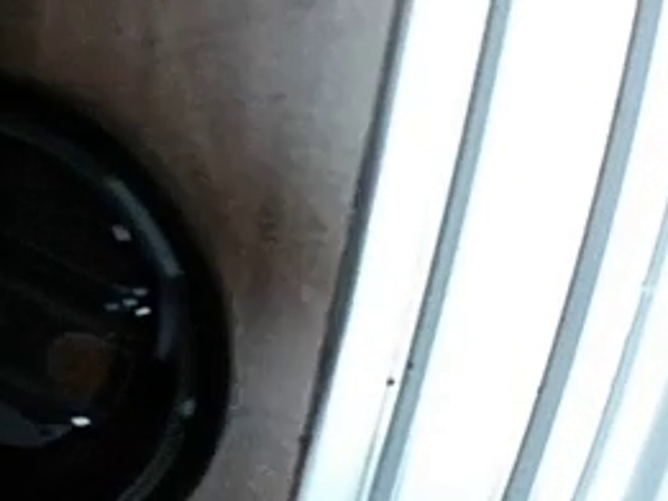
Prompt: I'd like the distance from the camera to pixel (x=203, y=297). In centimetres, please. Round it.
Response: 14 cm.

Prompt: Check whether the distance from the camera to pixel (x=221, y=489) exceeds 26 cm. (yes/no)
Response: No.

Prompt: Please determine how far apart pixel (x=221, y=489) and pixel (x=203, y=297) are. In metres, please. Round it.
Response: 0.05 m.

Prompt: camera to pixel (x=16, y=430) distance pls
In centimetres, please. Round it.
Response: 15 cm.

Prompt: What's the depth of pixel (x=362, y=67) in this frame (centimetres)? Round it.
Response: 15 cm.

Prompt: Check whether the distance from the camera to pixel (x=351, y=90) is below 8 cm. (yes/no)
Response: No.

